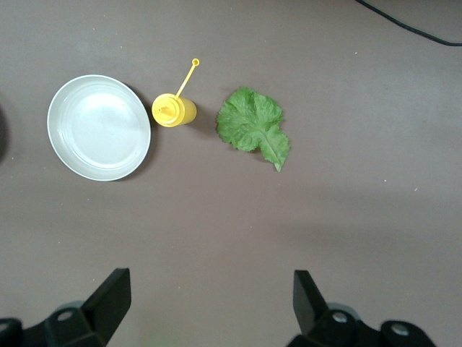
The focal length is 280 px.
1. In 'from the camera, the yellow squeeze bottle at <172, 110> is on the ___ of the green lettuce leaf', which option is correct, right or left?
left
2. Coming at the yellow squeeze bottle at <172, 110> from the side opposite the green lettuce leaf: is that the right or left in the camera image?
left
